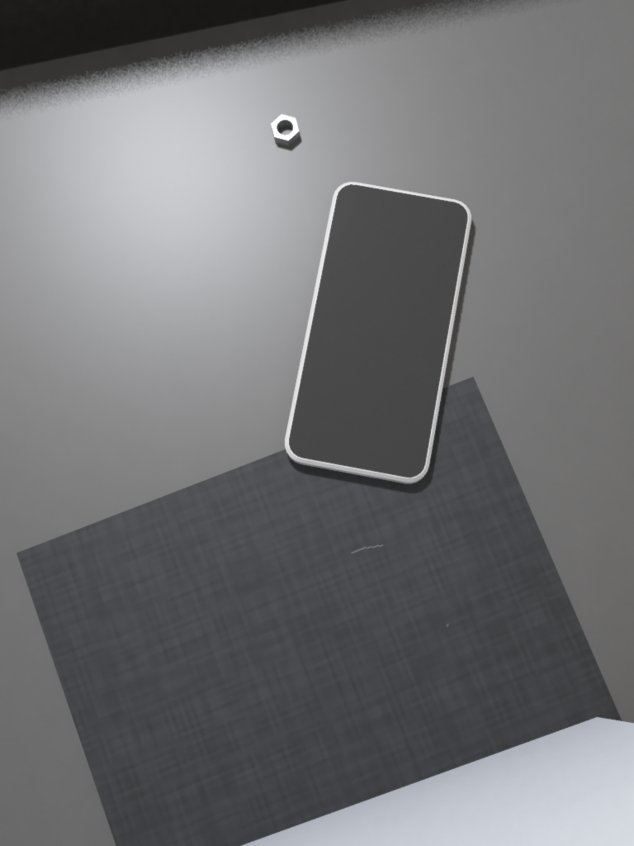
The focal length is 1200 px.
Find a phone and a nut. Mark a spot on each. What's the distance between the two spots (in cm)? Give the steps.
Phone: at (379, 333), depth ≈ 59.3 cm
Nut: at (281, 122), depth ≈ 62.2 cm
Difference in the image plane ≈ 12.2 cm
Depth difference = 62.2 - 59.3 = 2.9 cm
Distance = √(difference in the image plane² + depth difference²) = √(12.2² + 2.9²) = 12.5 cm
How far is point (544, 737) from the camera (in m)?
0.56
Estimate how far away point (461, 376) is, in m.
0.60
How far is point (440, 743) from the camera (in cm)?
56.1
